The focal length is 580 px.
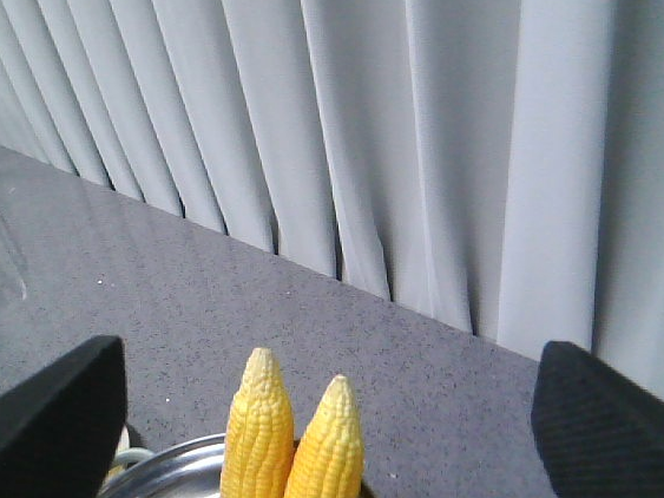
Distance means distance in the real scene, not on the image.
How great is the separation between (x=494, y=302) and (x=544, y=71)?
0.266 m

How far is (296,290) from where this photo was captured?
791 mm

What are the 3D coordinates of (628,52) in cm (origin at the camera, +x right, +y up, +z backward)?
(21.4, 14.3, -42.3)

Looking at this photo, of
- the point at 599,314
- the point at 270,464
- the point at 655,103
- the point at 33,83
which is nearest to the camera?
the point at 270,464

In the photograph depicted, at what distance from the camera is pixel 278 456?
14.50 inches

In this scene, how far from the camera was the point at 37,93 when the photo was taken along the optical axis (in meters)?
1.198

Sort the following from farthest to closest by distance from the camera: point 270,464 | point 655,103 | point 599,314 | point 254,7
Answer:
point 254,7
point 599,314
point 655,103
point 270,464

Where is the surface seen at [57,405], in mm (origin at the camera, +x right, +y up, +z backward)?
(-42, -24, -91)

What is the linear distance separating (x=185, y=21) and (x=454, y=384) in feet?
1.721

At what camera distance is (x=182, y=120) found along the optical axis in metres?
0.849

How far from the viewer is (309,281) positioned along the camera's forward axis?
0.805 metres

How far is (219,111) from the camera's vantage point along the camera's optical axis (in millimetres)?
770

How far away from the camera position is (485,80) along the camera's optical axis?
51.0 centimetres

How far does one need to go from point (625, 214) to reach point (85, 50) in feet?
2.723

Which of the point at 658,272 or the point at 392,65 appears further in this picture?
the point at 392,65

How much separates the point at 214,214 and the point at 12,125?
758mm

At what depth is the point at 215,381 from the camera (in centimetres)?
66.8

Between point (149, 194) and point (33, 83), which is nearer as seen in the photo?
point (149, 194)

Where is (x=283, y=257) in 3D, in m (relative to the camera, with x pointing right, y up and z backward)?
(-0.072, -0.013, -0.865)

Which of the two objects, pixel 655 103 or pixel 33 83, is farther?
pixel 33 83

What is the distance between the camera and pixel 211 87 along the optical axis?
751 millimetres

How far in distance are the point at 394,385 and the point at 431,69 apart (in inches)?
12.65

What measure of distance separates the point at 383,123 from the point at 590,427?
1.815ft
